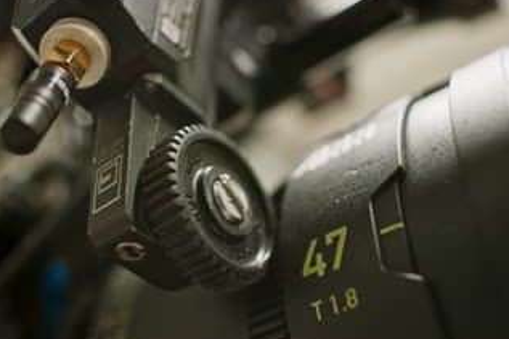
Report the longest visible dimension of the gear teeth at <179, 219>. Reply in plain English. Answer: It comes to about 32 mm.
What is the longest dimension of the silver screw head at <230, 200>? Reply in plain English. Answer: 12 mm or so.
Tell me how far into the scene the silver screw head at <230, 200> sits, measured from the camera. Reply in plain English. Answer: Roughly 196 mm.
Between the gear teeth at <179, 219> and the brass screw at <69, 58>, what's the distance? Reply in plain English. Answer: Close to 40 mm.
